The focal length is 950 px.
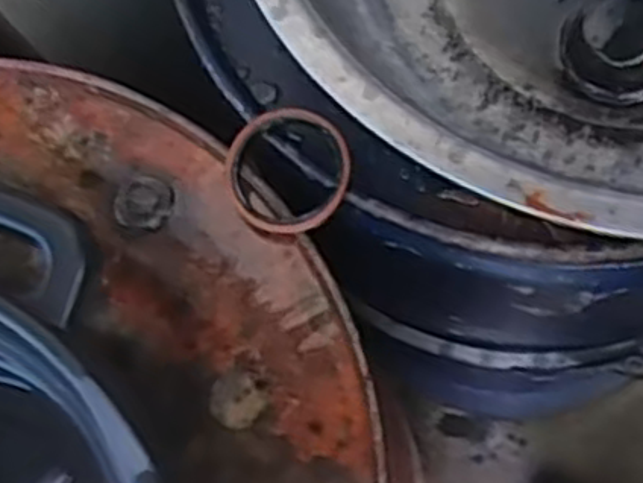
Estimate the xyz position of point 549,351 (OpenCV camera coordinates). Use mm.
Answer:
(196, 95, 806)

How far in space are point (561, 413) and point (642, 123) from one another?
0.832 metres

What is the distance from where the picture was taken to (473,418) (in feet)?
4.439

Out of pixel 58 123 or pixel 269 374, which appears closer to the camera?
pixel 269 374

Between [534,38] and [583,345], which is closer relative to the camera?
[534,38]

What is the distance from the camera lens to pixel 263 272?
22.93 inches

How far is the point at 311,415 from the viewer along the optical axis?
1.829 ft

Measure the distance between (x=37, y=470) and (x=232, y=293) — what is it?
151mm

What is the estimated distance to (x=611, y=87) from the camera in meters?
0.573

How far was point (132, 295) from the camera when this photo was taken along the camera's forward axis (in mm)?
593

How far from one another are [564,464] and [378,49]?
0.915 metres

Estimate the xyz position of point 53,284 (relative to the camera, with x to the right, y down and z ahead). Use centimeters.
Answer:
(-13.4, 2.1, 49.1)

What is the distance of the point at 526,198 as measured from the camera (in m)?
0.430

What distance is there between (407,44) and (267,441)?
26.4 centimetres

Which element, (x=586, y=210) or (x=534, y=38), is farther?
(x=534, y=38)

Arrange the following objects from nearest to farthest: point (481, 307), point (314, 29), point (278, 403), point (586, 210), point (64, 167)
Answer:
point (586, 210) → point (314, 29) → point (278, 403) → point (64, 167) → point (481, 307)

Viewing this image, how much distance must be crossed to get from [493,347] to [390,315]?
0.096 m

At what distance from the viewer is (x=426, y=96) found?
1.931ft

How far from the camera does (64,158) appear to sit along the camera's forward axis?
0.623m

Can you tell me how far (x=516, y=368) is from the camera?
83.0 centimetres

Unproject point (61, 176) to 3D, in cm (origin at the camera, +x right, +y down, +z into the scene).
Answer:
(-16.5, -4.1, 62.1)

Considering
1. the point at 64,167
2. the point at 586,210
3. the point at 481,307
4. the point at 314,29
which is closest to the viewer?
the point at 586,210

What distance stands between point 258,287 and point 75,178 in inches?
5.58
